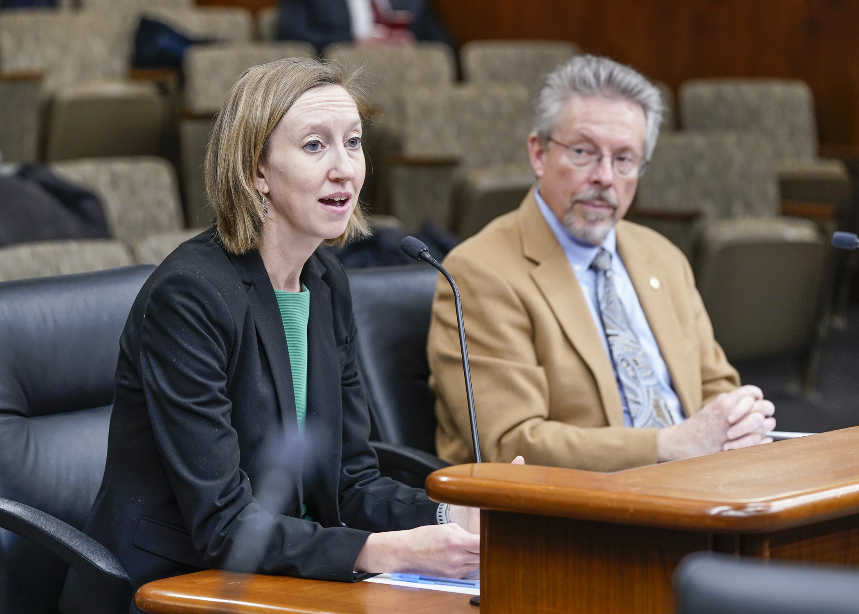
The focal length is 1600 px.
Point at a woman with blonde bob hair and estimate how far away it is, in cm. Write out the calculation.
Pixel: (263, 368)
Edges: (259, 570), (271, 63)
Apparent span = sqrt((271 - 259)^2 + (570 - 63)^2) = 507 px
True span ≈ 56.3 cm
Depth = focal length * true span / apparent span = 1600 * 56.3 / 507 = 177.7 cm
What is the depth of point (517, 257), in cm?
227.0
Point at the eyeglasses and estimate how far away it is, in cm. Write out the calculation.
Pixel: (595, 157)
Edges: (549, 139), (644, 168)
Apparent span = sqrt((644 - 549)^2 + (168 - 139)^2) = 99 px
True span ≈ 14.4 cm
Depth = focal length * true span / apparent span = 1600 * 14.4 / 99 = 232.7 cm
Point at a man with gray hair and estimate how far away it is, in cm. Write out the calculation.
Pixel: (586, 306)
Edges: (569, 62), (596, 468)
Apparent span = sqrt((596 - 569)^2 + (468 - 62)^2) = 407 px
True span ≈ 57.6 cm
Depth = focal length * true span / apparent span = 1600 * 57.6 / 407 = 226.4 cm
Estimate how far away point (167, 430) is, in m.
1.695
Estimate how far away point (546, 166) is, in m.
2.324
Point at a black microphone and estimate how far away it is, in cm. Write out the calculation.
Pixel: (423, 255)
Edges: (413, 236), (478, 462)
Apparent span = sqrt((478 - 413)^2 + (462 - 236)^2) = 235 px
True span ≈ 26.6 cm
Depth = focal length * true span / apparent span = 1600 * 26.6 / 235 = 181.1 cm
